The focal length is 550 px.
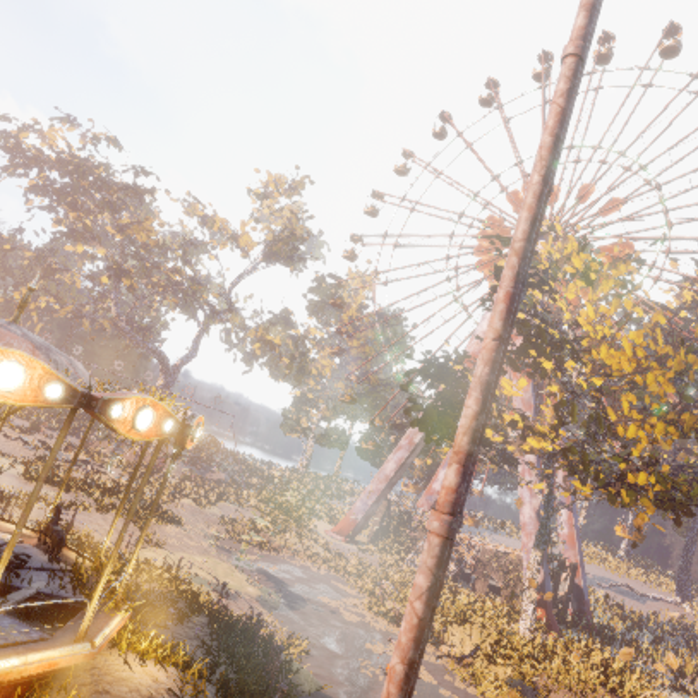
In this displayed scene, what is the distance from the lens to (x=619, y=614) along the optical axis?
43.3 m

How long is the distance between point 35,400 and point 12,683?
159 inches

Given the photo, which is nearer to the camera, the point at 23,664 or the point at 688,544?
the point at 23,664

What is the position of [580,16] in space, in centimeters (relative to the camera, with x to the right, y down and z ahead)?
(200, -289, 461)

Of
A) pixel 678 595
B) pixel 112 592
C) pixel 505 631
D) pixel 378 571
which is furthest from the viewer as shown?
pixel 678 595

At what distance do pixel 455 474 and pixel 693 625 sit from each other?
194 ft

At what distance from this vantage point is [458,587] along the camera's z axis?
35.2m

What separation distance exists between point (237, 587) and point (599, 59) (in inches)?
2062

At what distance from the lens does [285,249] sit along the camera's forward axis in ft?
204

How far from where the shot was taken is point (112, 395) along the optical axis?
7893mm

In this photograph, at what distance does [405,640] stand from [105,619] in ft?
27.2

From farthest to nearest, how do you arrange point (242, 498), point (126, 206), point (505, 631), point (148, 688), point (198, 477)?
point (126, 206), point (198, 477), point (242, 498), point (505, 631), point (148, 688)

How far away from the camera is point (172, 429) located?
29.6 feet

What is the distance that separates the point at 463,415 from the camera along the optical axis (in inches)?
155

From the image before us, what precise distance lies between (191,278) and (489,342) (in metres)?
50.8

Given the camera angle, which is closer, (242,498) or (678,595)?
(242,498)

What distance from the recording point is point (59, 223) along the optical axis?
167 feet

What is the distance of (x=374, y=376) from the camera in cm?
7735

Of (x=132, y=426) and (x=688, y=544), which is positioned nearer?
(x=132, y=426)

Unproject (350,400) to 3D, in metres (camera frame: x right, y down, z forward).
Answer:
(0.16, 4.65, 51.27)

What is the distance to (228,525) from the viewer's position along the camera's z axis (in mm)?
31040

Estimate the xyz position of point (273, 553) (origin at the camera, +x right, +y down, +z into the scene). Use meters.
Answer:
(-4.07, 10.92, 30.18)

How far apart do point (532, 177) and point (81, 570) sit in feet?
40.0
